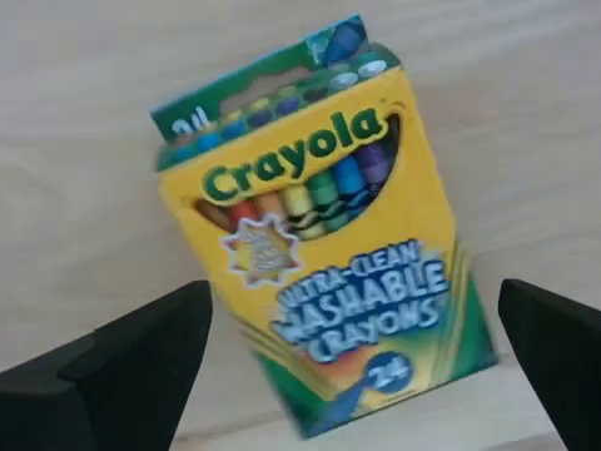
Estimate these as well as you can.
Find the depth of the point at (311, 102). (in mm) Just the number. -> 107
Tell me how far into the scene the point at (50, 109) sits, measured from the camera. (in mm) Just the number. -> 129
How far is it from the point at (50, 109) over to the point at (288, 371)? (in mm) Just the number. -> 110
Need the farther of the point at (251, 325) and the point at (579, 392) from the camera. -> point at (251, 325)
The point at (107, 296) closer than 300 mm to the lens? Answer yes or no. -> yes
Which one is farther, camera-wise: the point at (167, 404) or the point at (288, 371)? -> point at (288, 371)
